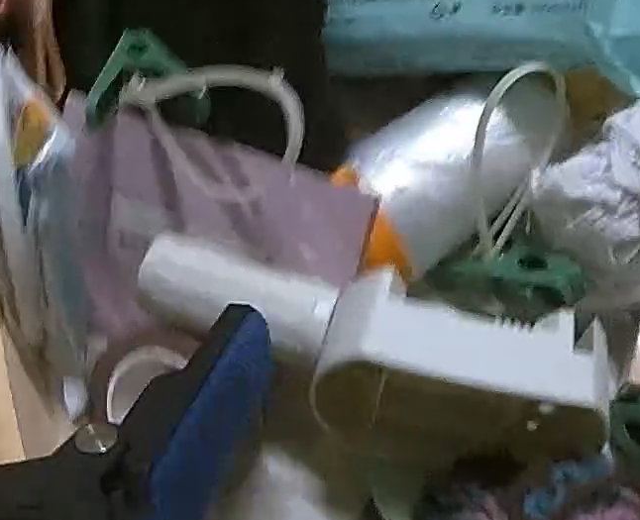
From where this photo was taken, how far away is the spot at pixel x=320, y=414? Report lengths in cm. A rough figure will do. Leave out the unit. 13
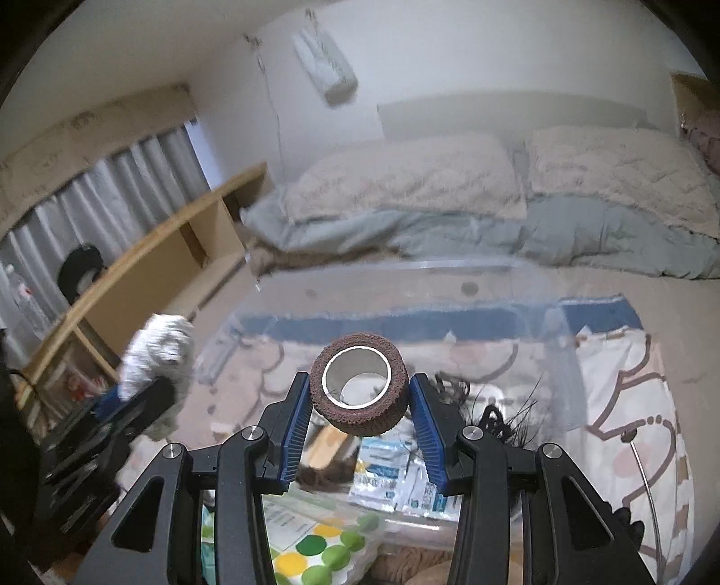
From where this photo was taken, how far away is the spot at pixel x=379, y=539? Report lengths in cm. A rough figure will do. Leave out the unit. 18
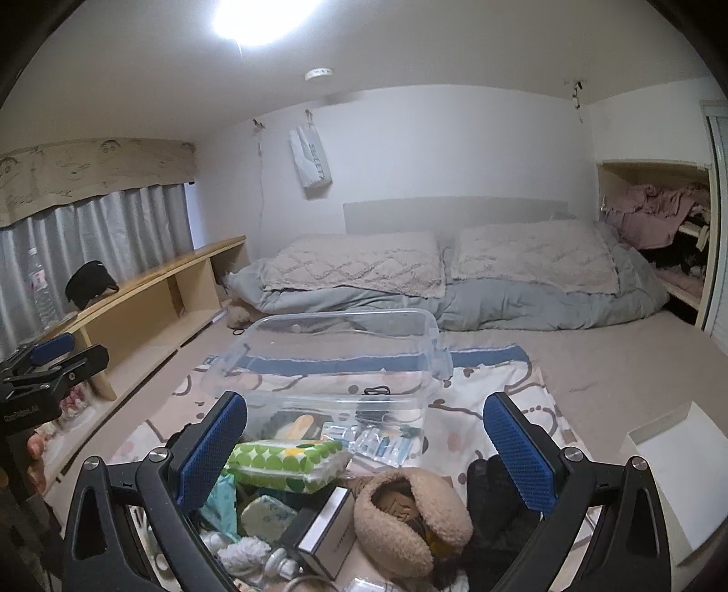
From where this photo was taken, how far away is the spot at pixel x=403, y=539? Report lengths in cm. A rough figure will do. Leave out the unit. 23
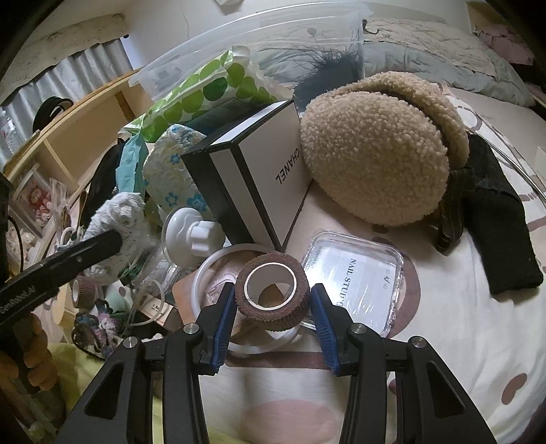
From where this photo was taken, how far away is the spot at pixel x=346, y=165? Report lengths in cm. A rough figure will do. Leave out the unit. 14
